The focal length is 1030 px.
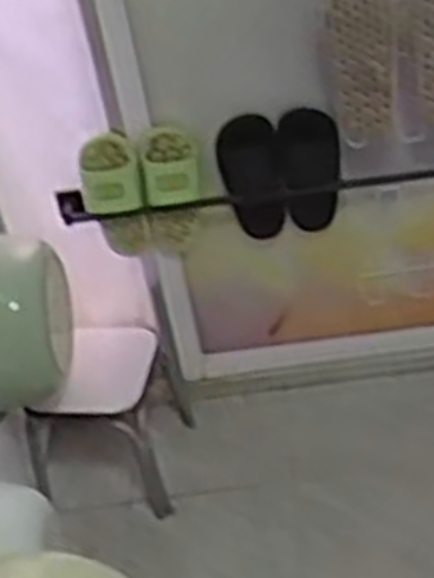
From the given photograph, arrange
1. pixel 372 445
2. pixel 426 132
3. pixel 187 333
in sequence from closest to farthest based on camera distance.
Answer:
pixel 426 132 → pixel 372 445 → pixel 187 333

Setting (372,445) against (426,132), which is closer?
(426,132)

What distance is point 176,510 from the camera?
75.06 inches

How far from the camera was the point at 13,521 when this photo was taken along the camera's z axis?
151.0cm

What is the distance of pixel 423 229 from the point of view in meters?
1.826

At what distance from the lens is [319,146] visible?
1688 mm

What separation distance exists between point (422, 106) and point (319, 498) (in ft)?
2.328

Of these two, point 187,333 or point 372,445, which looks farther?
point 187,333

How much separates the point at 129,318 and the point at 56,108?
44.7 cm

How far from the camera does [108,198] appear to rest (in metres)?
1.754

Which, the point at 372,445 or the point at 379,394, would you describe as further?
the point at 379,394

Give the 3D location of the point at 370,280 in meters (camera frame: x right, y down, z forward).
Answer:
(0.286, -0.016, 1.914)

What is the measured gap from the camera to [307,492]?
184.3 cm

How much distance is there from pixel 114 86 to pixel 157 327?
497mm

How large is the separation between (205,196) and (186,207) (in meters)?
0.042

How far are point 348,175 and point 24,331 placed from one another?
594mm

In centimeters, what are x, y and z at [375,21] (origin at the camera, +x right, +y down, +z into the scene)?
(23.3, -39.4, 148.4)

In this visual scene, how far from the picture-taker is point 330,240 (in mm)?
1856

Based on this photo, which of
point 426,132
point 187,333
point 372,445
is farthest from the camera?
point 187,333

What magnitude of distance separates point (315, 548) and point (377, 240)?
546 millimetres

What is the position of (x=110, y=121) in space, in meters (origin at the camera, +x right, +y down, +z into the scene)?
(-0.183, -0.287, 1.763)

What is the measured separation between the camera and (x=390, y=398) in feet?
6.841

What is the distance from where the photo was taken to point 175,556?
1877 mm
